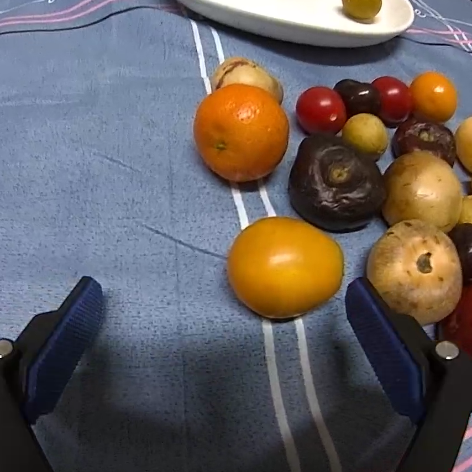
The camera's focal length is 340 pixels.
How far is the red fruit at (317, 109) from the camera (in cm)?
18.7
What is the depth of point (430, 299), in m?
0.107
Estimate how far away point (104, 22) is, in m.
0.241
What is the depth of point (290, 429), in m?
0.097
